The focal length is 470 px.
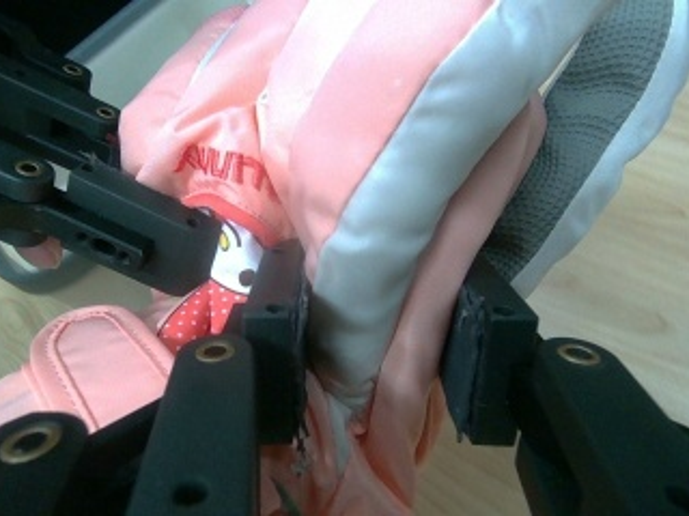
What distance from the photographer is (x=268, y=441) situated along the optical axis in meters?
0.08

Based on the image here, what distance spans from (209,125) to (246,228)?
0.02m

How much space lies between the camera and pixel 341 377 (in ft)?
0.28

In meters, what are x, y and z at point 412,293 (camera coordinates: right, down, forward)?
(0.012, 0.006, 0.082)

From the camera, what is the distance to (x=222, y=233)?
0.09 meters

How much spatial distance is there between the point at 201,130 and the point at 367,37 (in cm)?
4.0

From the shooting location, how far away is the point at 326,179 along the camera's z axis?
0.244ft

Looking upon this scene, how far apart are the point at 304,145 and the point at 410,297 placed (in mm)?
32

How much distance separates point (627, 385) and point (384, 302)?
0.04 meters

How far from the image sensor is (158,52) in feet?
1.27

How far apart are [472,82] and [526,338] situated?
39 millimetres

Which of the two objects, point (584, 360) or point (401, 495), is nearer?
point (584, 360)

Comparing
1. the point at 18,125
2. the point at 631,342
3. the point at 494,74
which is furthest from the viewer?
the point at 631,342

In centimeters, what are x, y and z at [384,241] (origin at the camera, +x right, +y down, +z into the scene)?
(0.6, -0.2, 7.2)

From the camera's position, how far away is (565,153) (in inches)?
3.77

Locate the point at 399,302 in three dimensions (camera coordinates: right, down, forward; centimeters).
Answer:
(0.9, 0.8, 8.1)

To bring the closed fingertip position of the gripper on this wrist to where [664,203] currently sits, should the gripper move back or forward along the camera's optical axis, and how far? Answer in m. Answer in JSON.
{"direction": "forward", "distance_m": 0.139}

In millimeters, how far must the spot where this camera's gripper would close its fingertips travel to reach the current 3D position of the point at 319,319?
32

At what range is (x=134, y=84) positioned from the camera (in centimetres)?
38.3

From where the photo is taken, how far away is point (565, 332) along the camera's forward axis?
229 millimetres

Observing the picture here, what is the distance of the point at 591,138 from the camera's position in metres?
0.09

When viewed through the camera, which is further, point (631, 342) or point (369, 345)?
point (631, 342)

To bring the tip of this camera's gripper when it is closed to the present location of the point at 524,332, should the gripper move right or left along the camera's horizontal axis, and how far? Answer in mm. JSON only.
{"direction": "right", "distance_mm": 24}

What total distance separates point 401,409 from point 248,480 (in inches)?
1.77

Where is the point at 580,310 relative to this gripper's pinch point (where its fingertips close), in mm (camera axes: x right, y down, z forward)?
(111, 19, 121)

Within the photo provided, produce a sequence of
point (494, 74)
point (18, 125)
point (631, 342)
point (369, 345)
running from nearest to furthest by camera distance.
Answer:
point (494, 74) < point (369, 345) < point (18, 125) < point (631, 342)

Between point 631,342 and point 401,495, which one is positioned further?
point 631,342
